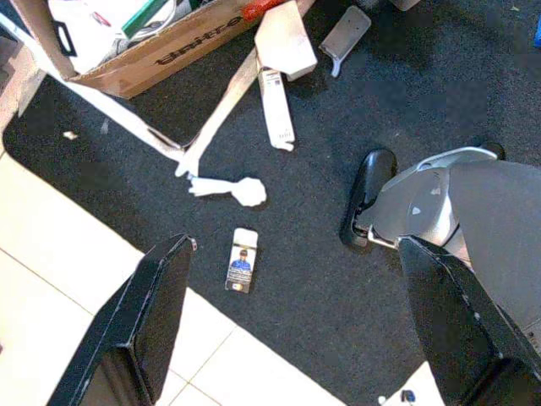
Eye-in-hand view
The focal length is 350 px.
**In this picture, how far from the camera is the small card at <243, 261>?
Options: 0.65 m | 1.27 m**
0.65 m

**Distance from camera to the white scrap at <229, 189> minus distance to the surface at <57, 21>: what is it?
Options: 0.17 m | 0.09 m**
0.17 m

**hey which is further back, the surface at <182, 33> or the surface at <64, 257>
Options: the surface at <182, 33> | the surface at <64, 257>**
the surface at <64, 257>

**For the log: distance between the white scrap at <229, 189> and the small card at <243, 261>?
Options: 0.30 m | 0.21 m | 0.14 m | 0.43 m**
0.14 m

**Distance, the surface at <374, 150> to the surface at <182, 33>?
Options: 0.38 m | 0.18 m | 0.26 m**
0.38 m

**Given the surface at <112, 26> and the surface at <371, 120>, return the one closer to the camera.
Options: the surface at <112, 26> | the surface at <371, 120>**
the surface at <112, 26>

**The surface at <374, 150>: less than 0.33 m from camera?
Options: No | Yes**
No

